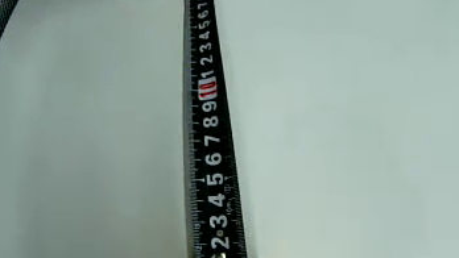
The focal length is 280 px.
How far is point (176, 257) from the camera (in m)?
0.129
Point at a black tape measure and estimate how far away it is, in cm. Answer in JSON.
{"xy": [218, 244], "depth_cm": 11.3}
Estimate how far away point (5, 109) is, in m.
0.159
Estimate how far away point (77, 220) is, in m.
0.134
